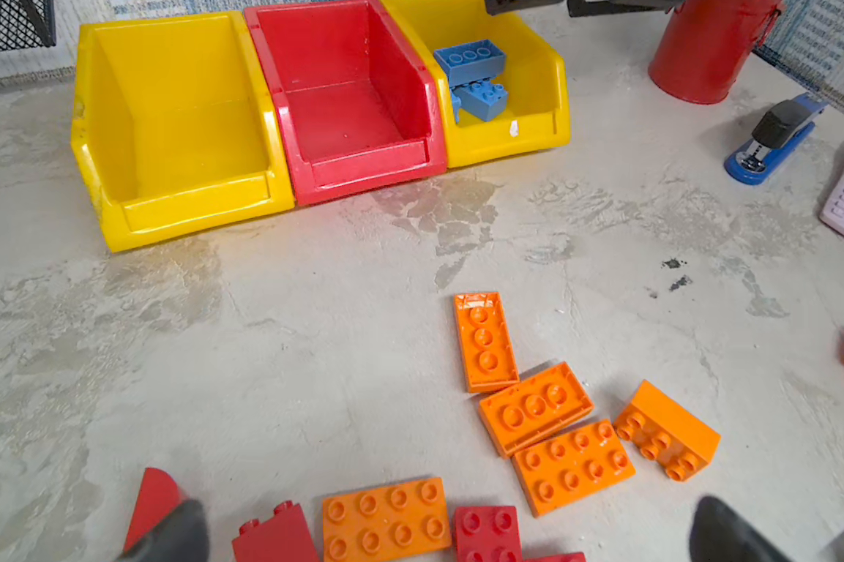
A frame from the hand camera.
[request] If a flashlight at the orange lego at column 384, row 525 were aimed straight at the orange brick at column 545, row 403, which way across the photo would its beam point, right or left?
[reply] Right.
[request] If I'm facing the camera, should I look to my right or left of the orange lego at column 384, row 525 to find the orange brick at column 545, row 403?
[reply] Left.
